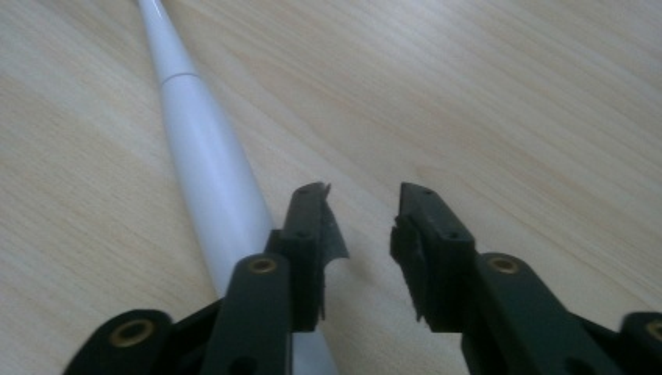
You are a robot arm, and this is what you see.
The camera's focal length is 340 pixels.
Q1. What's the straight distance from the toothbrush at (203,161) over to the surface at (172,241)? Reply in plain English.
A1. It comes to 1.3 inches.

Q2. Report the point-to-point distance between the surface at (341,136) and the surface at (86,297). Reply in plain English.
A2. It's about 4.4 inches.

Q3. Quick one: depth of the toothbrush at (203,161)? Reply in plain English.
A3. Approximately 4.8 inches.

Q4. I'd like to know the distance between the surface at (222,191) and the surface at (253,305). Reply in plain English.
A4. Best guess: 2.6 inches.

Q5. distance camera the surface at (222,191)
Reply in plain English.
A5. 4.6 inches or so.

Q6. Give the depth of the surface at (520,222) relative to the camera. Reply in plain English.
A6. 6.0 inches, roughly.

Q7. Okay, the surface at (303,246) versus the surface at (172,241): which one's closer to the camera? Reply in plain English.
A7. It looks like the surface at (303,246) is nearer.

